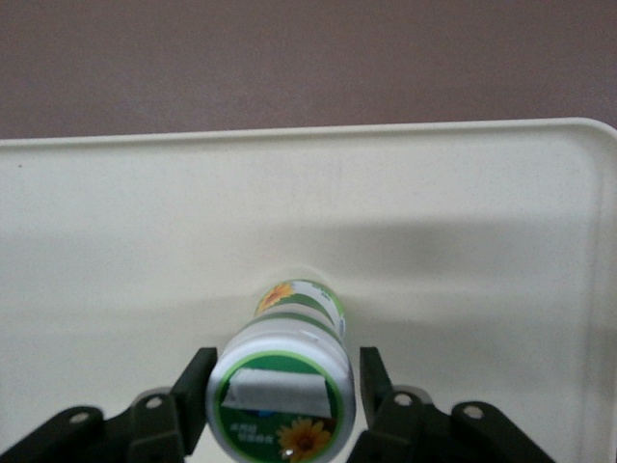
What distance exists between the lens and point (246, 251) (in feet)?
0.69

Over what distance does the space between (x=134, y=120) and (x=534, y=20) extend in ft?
0.71

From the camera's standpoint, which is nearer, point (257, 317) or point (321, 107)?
point (257, 317)

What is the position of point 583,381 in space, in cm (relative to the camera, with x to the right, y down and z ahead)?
(15.5, 8.6, 21.1)

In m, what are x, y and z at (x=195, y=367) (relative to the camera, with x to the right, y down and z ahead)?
(-0.040, 0.046, 0.126)

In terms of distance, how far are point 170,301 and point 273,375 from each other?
11.4 centimetres

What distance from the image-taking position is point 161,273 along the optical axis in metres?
0.21

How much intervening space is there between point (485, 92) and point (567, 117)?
0.149ft

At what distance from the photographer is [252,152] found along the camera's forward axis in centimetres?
20.2

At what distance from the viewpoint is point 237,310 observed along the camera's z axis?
215mm

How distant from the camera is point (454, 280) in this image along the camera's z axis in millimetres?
207

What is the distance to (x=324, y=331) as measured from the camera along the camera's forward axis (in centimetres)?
14.1

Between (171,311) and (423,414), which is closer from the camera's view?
(423,414)

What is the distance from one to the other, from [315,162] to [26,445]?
0.525 feet

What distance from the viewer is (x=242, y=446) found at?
0.430ft

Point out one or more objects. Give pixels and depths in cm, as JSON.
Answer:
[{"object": "green gum", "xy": [281, 385], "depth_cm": 12.8}, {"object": "cream tray", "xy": [463, 240], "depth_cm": 20.4}]

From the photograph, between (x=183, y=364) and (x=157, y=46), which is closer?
(x=157, y=46)

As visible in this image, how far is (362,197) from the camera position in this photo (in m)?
0.20
